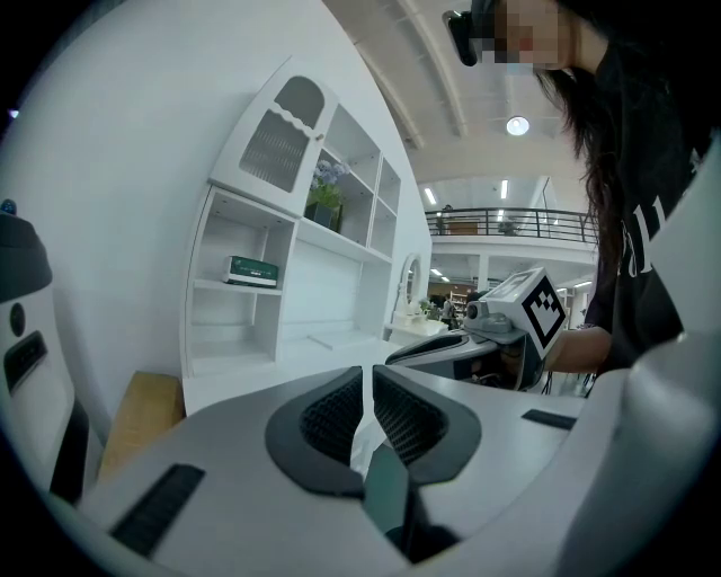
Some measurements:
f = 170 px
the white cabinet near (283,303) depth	0.526 meters
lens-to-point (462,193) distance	4.469 meters
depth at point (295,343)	0.757 meters
